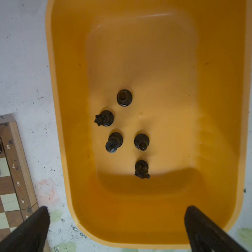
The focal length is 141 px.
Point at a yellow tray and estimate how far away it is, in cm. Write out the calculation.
Pixel: (59, 109)
Opposite edges: (56, 124), (248, 124)
Apparent size = 248 - 56 = 192 px
True size ≈ 16.4 cm
Depth = focal length × true size / apparent size = 141 × 16.4 / 192 = 12.0 cm
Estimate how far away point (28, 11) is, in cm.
18.3
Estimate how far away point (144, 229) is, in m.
0.15
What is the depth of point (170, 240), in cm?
13.9
